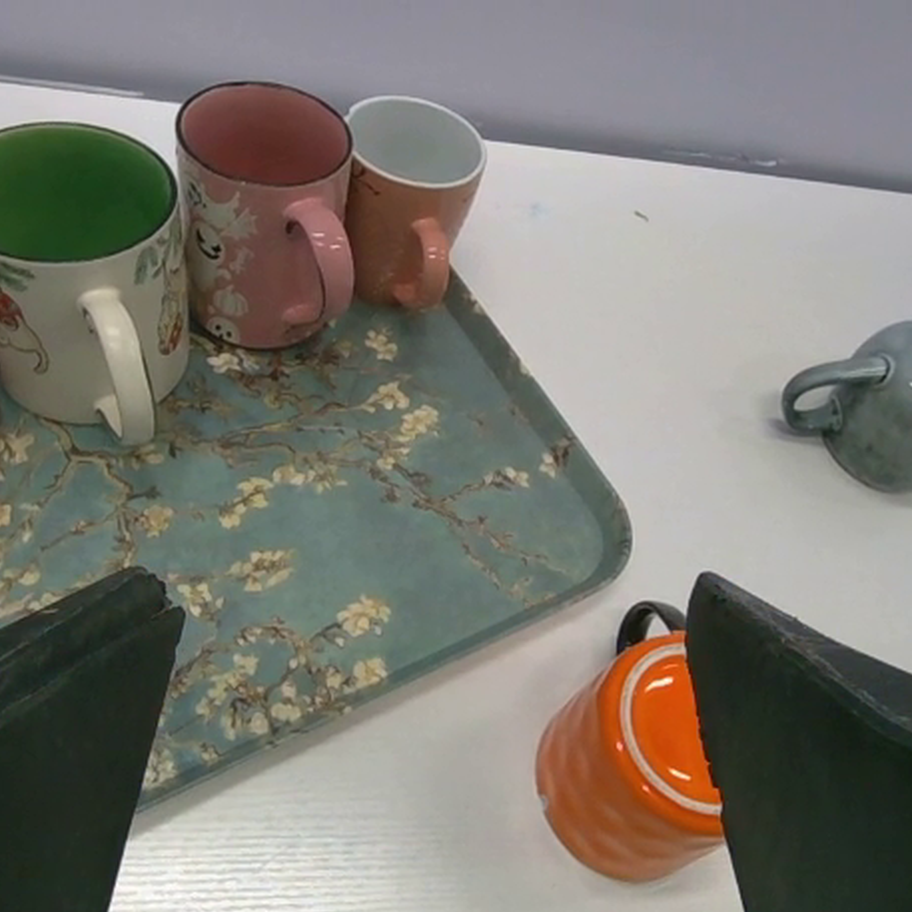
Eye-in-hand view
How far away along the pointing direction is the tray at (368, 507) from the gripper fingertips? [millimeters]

around 198 mm

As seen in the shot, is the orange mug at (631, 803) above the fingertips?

no

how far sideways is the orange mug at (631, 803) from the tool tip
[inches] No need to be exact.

right by 3 in

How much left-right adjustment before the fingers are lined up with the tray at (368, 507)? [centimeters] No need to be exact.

left by 4 cm

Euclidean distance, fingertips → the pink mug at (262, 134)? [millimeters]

around 374 mm

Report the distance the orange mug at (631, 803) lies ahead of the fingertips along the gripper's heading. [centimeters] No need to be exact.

around 3 cm

